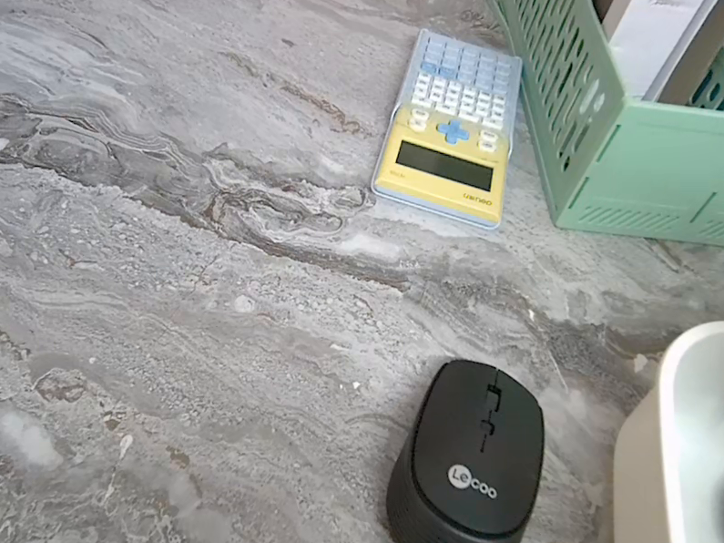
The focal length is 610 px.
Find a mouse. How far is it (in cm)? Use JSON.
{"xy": [465, 476], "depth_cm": 24.4}
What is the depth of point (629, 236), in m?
0.375
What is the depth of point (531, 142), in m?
0.416
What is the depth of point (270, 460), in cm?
26.7
